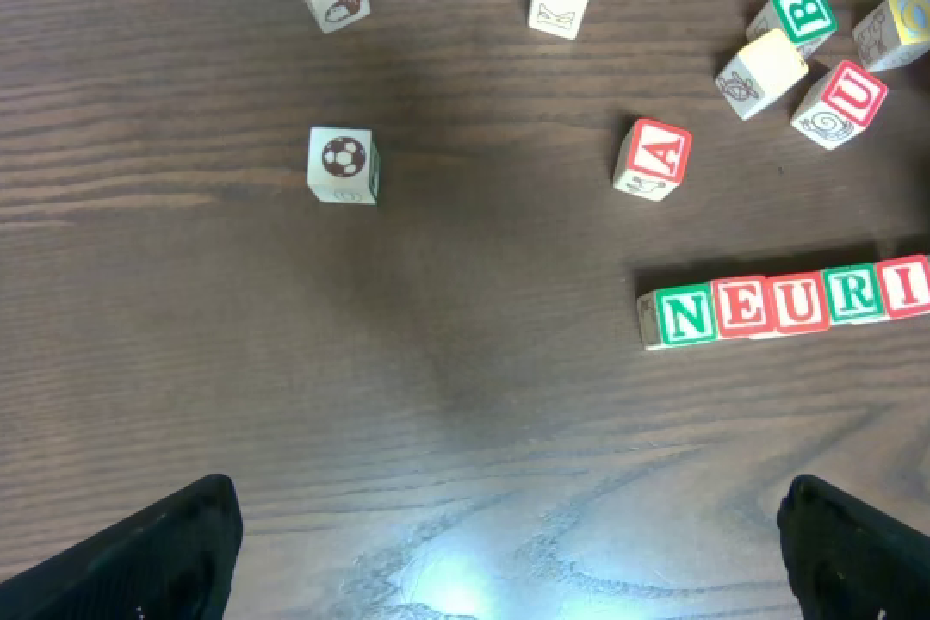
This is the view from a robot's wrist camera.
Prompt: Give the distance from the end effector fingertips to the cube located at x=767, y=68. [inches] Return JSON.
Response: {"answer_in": 11.5}

